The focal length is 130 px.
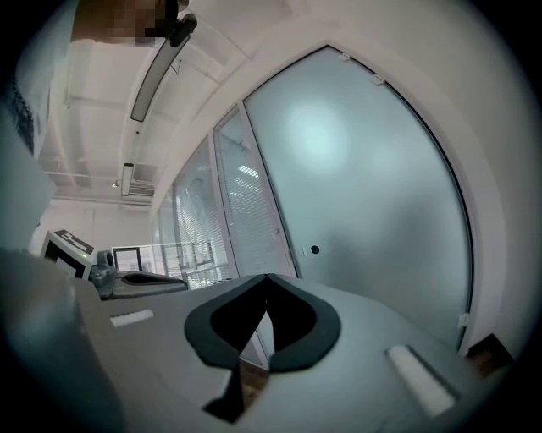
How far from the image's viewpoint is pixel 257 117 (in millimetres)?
762

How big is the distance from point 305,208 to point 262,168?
338 millimetres

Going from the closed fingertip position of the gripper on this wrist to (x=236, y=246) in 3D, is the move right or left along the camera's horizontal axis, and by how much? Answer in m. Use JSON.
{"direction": "left", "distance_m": 0.207}

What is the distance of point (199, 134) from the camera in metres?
1.191

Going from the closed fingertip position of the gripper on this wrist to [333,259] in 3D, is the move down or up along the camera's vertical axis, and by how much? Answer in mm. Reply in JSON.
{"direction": "down", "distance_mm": 150}

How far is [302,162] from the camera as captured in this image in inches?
23.46

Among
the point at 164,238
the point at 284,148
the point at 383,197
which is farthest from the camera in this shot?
the point at 164,238

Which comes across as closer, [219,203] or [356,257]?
[356,257]

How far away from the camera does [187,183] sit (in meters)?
1.255

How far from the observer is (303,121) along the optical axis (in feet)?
1.936

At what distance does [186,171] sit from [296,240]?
143.8 centimetres

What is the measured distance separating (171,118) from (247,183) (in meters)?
2.526

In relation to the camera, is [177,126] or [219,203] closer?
[219,203]

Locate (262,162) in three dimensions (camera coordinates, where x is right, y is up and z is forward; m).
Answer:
(-0.044, 0.290, 0.712)

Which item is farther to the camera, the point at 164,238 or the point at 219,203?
the point at 164,238

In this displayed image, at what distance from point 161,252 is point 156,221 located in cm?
69.9

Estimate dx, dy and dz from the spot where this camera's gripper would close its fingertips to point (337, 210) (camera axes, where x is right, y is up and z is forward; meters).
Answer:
(0.294, 0.064, 0.397)

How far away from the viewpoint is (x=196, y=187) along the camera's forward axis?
1129mm

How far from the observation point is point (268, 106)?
28.28 inches

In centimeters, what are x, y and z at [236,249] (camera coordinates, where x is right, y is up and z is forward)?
(-21.5, -24.4, 80.0)

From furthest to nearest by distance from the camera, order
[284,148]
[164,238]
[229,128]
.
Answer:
[164,238], [229,128], [284,148]

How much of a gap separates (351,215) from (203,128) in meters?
1.560

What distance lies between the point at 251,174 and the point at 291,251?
0.496m

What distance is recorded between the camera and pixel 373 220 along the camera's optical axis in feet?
1.376

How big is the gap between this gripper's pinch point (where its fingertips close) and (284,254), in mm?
531

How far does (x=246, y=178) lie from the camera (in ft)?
2.537

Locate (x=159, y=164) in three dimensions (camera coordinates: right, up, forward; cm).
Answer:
(-251.9, 110.5, 228.7)
